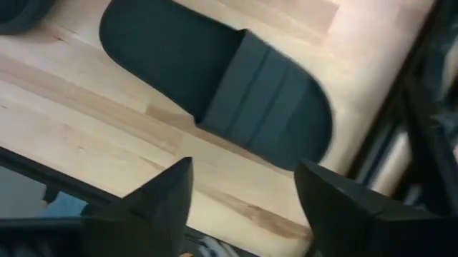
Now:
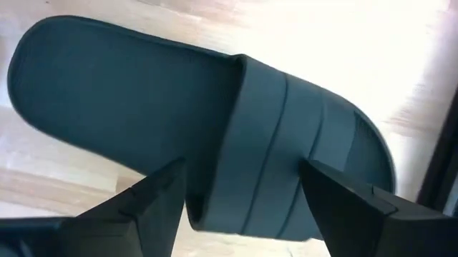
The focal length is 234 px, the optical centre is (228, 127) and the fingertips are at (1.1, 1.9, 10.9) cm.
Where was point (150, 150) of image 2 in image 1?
[178, 82]
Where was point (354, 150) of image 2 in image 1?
[304, 102]
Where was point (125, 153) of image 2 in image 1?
[161, 82]
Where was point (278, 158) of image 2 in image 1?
[254, 94]
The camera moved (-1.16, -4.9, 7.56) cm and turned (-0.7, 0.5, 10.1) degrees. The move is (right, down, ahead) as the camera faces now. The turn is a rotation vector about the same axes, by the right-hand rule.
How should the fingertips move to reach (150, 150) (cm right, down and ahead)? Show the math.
Match in image 1: (178, 82)
Lens distortion: small
Without the rotation = (178, 82) rotated by (0.7, -0.5, -10.1) degrees = (168, 89)
Shift in y = 89 - 150 = -61 px
Pixels from centre = 89 - 127 = -38 px
Depth = (focal length * move down - pixels from centre * move ahead) / shift = (234 * (-4.9) - (-38) * 7.56) / (-61) = (-1146.6 - (-287.28)) / (-61) = -859.32 / (-61) = 14.1 cm
Right of the camera = (x - centre x) * depth / focal length = (150 - 228) * 14.1 / 234 = -4.7 cm
Down from the camera = (y - centre y) * depth / focal length = (150 - 127) * 14.1 / 234 = 1.4 cm
From the fingertips = (right, down, depth) - fingertips = (-4.7, 1.4, 14.1) - (1.1, 1.9, 10.9) = (-5.8, -0.5, 3.2) cm
Between the fingers? no
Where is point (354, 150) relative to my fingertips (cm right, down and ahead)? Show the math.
Match in image 1: (304, 102)
Lens distortion: small
Without the rotation = (304, 102) rotated by (0.7, -0.5, -10.1) degrees = (296, 86)
Shift in y = 86 - 150 = -64 px
Pixels from centre = 86 - 127 = -41 px
Depth = (focal length * move down - pixels from centre * move ahead) / shift = (234 * (-4.9) - (-41) * 7.56) / (-64) = (-1146.6 - (-309.96)) / (-64) = -836.64 / (-64) = 13.1 cm
Right of the camera = (x - centre x) * depth / focal length = (354 - 228) * 13.1 / 234 = 7.1 cm
Down from the camera = (y - centre y) * depth / focal length = (150 - 127) * 13.1 / 234 = 1.3 cm
From the fingertips = (right, down, depth) - fingertips = (7.1, 1.3, 13.1) - (1.1, 1.9, 10.9) = (6.0, -0.6, 2.2) cm
Between the fingers? no
